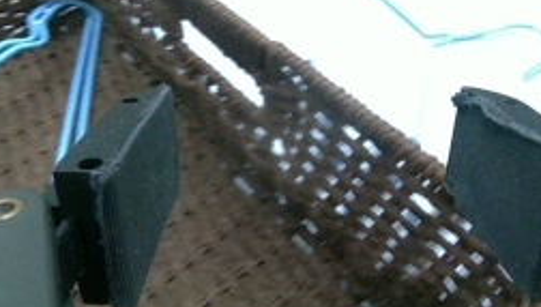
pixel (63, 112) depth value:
13 inches
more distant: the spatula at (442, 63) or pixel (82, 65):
no spatula in view
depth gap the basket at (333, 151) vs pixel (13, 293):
6 inches
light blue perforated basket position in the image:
can't see any light blue perforated basket
